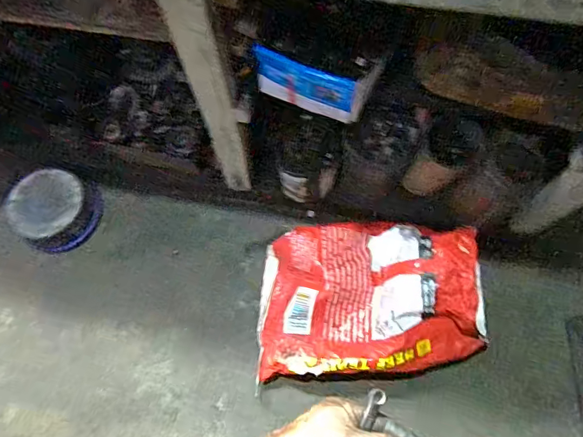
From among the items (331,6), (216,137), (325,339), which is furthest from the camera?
(325,339)

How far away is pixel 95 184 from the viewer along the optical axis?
3.899 ft

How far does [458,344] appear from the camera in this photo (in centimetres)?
99.2

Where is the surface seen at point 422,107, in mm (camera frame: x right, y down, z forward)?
(261, -222, 864)

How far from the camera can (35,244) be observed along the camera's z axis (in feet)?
3.786

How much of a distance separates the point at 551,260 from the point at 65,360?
1279 millimetres

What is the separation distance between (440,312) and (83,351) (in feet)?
2.909

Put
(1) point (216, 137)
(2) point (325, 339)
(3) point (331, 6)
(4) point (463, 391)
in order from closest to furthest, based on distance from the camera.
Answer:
1. (3) point (331, 6)
2. (1) point (216, 137)
3. (2) point (325, 339)
4. (4) point (463, 391)

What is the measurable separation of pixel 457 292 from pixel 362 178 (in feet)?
1.100

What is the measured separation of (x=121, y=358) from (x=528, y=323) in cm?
105.1

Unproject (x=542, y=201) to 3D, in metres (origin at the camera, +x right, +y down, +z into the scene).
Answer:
(0.554, -0.038, 0.955)

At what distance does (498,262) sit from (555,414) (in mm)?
384

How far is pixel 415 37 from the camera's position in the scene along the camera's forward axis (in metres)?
0.738

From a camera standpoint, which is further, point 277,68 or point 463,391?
point 463,391

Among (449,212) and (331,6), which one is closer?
(331,6)

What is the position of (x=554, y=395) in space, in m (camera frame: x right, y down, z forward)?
(0.645, 0.434, 1.062)

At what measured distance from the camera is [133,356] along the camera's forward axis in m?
1.106

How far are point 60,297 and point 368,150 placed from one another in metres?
0.885

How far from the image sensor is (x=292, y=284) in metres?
1.067

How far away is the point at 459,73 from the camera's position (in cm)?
77.1

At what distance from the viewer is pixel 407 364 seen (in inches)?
38.85

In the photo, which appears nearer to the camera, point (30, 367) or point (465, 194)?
point (465, 194)

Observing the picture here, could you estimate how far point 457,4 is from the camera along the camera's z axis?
507 mm
